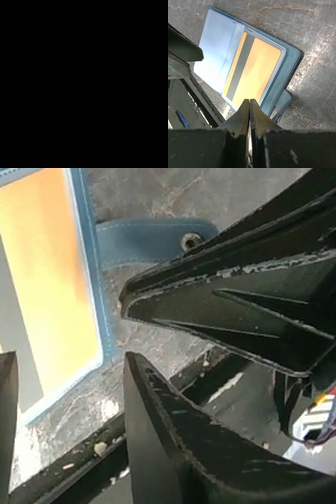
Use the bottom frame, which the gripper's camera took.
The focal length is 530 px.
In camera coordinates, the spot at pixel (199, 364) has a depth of 0.333 meters.
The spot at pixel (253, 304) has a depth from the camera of 0.205 meters.
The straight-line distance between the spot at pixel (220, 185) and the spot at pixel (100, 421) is 0.148 meters.
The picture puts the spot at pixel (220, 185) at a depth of 0.303 meters.
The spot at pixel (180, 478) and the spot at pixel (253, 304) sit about 0.139 meters from each other.
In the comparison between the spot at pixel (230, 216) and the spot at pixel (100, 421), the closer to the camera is the spot at pixel (100, 421).
